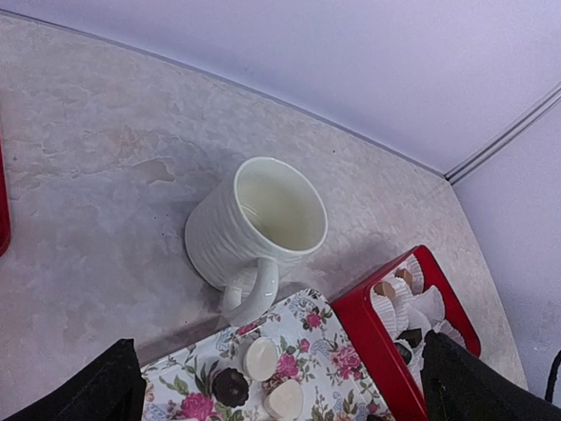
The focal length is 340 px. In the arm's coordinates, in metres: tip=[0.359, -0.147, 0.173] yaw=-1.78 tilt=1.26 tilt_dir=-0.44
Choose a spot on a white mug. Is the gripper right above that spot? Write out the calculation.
White mug: at (243, 244)
Spot straight below the gripper: (150, 396)
Offset right in the picture: about 0.033 m
Offset up in the picture: about 0.106 m
Picture right, in the arm's axes = (cos(yaw), sin(yaw)) = (cos(-1.78), sin(-1.78)) = (-0.208, -0.978)
Picture up, in the arm's axes = (-sin(yaw), cos(yaw)) = (0.978, -0.208)
Move = offset right * picture right + offset up * picture up = 0.033 * (-0.208, -0.978) + 0.106 * (0.978, -0.208) = (0.097, -0.054) m
Goal = tip + move = (0.359, -0.147) + (0.097, -0.054) = (0.456, -0.201) m
Length of the move = sqrt(0.097^2 + (-0.054)^2) = 0.111 m
Lined up (within 0.02 m)? 0.111 >= 0.02, so no
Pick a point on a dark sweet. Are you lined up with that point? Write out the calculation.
Dark sweet: at (230, 387)
Spot straight below the gripper: (150, 396)
Offset right in the picture: about 0.054 m
Offset up in the picture: about 0.015 m
Picture right, in the arm's axes = (cos(yaw), sin(yaw)) = (cos(-1.78), sin(-1.78)) = (-0.208, -0.978)
Picture up, in the arm's axes = (-sin(yaw), cos(yaw)) = (0.978, -0.208)
Move = offset right * picture right + offset up * picture up = 0.054 * (-0.208, -0.978) + 0.015 * (0.978, -0.208) = (0.003, -0.056) m
Goal = tip + move = (0.359, -0.147) + (0.003, -0.056) = (0.362, -0.203) m
Length of the move = sqrt(0.003^2 + (-0.056)^2) = 0.056 m
Lined up (within 0.02 m)? 0.056 >= 0.02, so no
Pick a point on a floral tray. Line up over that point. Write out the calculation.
Floral tray: at (319, 356)
Spot straight below the gripper: (150, 396)
Offset right in the picture: about 0.155 m
Offset up in the picture: about 0.055 m
Picture right, in the arm's axes = (cos(yaw), sin(yaw)) = (cos(-1.78), sin(-1.78)) = (-0.208, -0.978)
Picture up, in the arm's axes = (-sin(yaw), cos(yaw)) = (0.978, -0.208)
Move = offset right * picture right + offset up * picture up = 0.155 * (-0.208, -0.978) + 0.055 * (0.978, -0.208) = (0.022, -0.163) m
Goal = tip + move = (0.359, -0.147) + (0.022, -0.163) = (0.381, -0.310) m
Length of the move = sqrt(0.022^2 + (-0.163)^2) = 0.164 m
Lined up already (within 0.02 m)? 0.164 >= 0.02, so no
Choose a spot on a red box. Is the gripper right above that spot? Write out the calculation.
Red box: at (385, 364)
Spot straight below the gripper: (150, 396)
Offset right in the picture: about 0.207 m
Offset up in the picture: about 0.041 m
Picture right, in the arm's axes = (cos(yaw), sin(yaw)) = (cos(-1.78), sin(-1.78)) = (-0.208, -0.978)
Picture up, in the arm's axes = (-sin(yaw), cos(yaw)) = (0.978, -0.208)
Move = offset right * picture right + offset up * picture up = 0.207 * (-0.208, -0.978) + 0.041 * (0.978, -0.208) = (-0.003, -0.211) m
Goal = tip + move = (0.359, -0.147) + (-0.003, -0.211) = (0.356, -0.358) m
Length of the move = sqrt((-0.003)^2 + (-0.211)^2) = 0.211 m
Lined up (within 0.02 m)? 0.211 >= 0.02, so no
